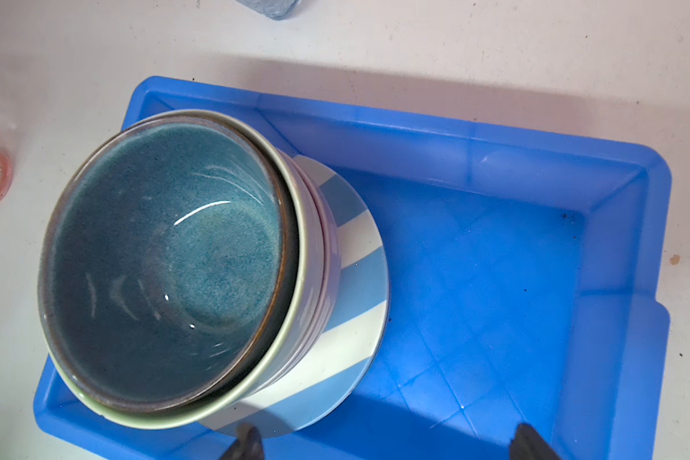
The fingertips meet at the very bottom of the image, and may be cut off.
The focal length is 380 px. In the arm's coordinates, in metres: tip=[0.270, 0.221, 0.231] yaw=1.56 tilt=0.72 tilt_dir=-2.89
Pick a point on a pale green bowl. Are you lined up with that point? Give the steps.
Pale green bowl: at (302, 279)
Going straight down, the gripper lands at: (443, 359)
Gap right in the image ≈ -0.056 m
Gap up in the image ≈ 0.046 m
Image right, in the arm's axes = (cos(yaw), sin(yaw)) = (cos(1.56), sin(1.56)) = (0.011, 1.000)
Image up, in the arm's axes = (-sin(yaw), cos(yaw)) = (-1.000, 0.011)
Move = gap right * image right + gap up * image up = -0.056 * (0.011, 1.000) + 0.046 * (-1.000, 0.011) = (-0.047, -0.055) m
New position = tip + move = (0.270, 0.221) + (-0.047, -0.055) = (0.223, 0.166) m
Length of the move = sqrt((-0.047)^2 + (-0.055)^2) = 0.072 m
Lined up (within 0.02 m)? 0.072 >= 0.02, so no
